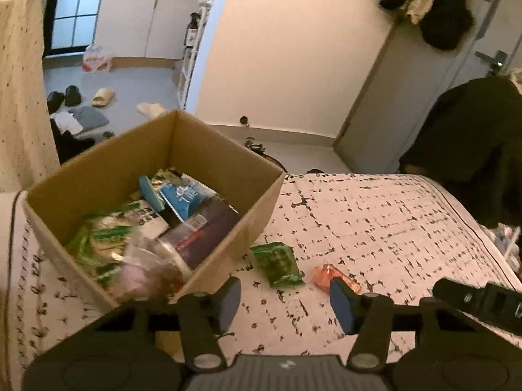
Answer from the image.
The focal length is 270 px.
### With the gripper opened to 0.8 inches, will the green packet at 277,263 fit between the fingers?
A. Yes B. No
B

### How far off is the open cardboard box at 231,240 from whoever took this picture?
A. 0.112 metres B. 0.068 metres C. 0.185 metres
C

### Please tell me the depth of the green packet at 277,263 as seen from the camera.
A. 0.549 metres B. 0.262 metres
B

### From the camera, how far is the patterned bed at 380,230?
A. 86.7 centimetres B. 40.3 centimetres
B

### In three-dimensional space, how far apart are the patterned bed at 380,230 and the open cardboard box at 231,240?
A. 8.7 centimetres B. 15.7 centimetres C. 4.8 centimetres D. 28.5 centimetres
D

